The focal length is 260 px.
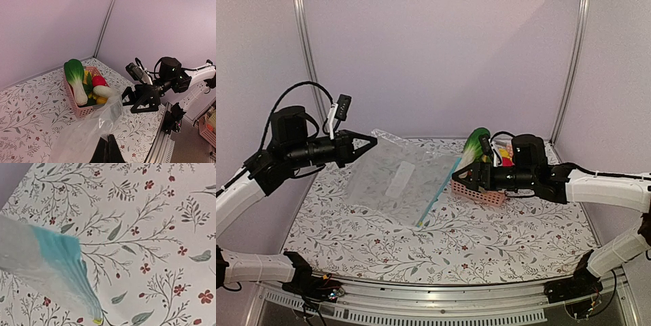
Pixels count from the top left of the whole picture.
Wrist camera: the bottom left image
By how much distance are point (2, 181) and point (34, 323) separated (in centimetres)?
44.3

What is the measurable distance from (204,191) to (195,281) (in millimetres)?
124

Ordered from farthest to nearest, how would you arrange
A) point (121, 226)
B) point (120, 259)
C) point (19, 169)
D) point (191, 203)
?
1. point (19, 169)
2. point (121, 226)
3. point (120, 259)
4. point (191, 203)

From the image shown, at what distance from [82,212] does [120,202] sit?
3.13 inches

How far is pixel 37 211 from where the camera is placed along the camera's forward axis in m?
0.552

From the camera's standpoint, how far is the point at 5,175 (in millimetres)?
678

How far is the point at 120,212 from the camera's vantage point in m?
0.414

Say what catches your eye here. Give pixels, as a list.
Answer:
- zipper [62, 255]

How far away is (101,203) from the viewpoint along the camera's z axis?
448mm

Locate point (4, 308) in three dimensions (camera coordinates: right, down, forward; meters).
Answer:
(-0.199, 0.129, 0.476)

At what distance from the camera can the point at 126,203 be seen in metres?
0.413

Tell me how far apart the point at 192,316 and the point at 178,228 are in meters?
0.118

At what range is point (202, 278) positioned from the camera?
0.297m

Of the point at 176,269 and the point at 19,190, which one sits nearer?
the point at 176,269

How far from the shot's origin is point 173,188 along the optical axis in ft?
1.221

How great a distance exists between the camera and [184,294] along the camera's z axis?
0.991 feet

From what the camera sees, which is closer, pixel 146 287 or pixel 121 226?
pixel 146 287

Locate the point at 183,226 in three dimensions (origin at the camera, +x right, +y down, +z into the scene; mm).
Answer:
(100, -22, 339)
